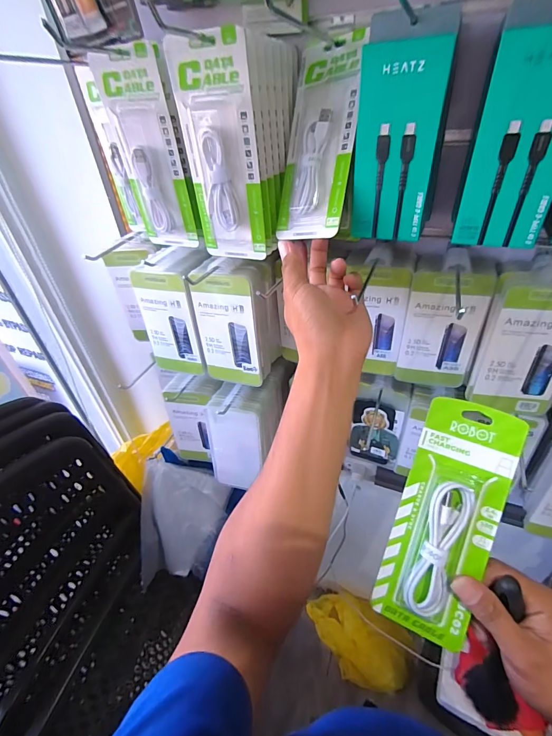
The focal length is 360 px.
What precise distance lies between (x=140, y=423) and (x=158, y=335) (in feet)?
2.04

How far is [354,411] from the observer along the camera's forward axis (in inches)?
23.70

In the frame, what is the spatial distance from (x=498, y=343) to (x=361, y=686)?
1193mm

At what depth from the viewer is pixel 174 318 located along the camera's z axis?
513 millimetres

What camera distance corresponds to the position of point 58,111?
0.63 meters

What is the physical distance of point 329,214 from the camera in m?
0.36

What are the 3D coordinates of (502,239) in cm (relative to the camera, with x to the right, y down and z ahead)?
(21.3, -12.1, 33.6)

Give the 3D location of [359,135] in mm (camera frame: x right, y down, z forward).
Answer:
(76, -213, 328)

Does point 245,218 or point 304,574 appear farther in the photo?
point 245,218

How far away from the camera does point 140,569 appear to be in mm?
733

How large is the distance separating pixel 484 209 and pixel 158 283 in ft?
1.27

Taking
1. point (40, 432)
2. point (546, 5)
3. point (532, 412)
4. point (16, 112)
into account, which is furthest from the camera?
point (40, 432)

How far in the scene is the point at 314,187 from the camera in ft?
1.21

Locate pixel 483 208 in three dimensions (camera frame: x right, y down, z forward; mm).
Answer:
(190, -146, 328)

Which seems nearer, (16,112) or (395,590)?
(395,590)

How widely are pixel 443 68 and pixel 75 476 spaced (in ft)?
2.84

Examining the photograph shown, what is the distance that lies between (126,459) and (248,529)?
2.320ft

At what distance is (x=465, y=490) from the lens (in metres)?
0.31

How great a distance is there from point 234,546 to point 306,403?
140mm

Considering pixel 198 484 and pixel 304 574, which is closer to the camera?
pixel 304 574

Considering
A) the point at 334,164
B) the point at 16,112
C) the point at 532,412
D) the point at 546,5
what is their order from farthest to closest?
the point at 16,112
the point at 532,412
the point at 334,164
the point at 546,5

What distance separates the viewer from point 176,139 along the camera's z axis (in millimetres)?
385

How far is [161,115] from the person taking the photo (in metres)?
0.37
